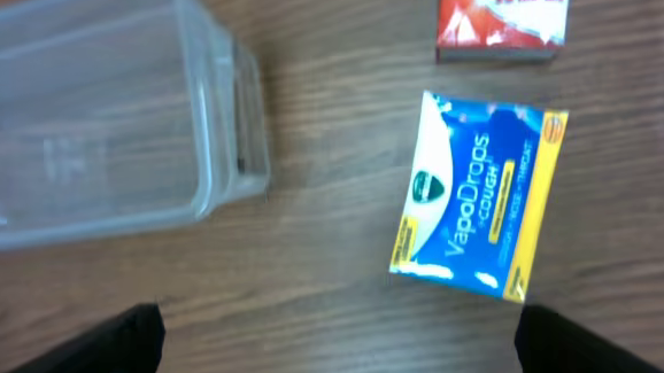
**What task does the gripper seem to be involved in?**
Probably picking up small packaged items

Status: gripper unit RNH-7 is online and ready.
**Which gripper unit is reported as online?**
The gripper unit reported as online is RNH-7.

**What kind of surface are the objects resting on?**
They are resting on a brown surface with a wood-grain look.

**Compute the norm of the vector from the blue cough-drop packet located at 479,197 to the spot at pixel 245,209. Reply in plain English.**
I'd say 16.8 cm.

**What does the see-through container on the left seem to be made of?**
Clear plastic

